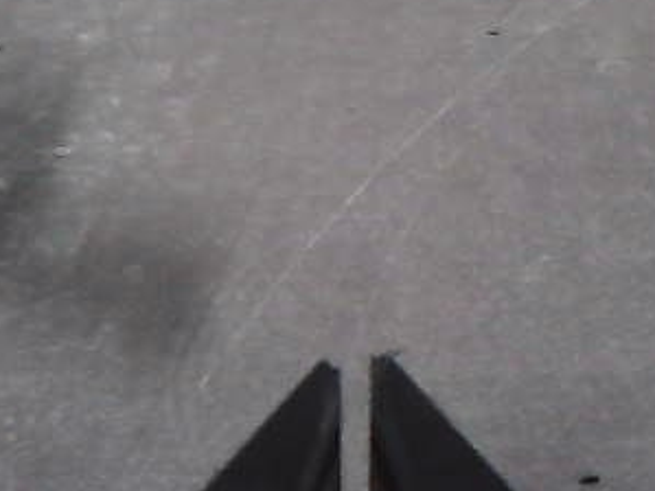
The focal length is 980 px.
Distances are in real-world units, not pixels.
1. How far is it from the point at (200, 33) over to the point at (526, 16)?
15.2 cm
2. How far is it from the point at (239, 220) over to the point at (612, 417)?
14.0 cm
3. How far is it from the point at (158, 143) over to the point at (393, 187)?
9.4 cm
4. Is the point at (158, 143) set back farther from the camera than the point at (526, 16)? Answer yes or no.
no
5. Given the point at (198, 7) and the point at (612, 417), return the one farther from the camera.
the point at (198, 7)
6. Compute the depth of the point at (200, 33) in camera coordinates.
44.9 cm
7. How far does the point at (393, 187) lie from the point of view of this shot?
35.3 cm
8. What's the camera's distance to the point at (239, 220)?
34.1 cm
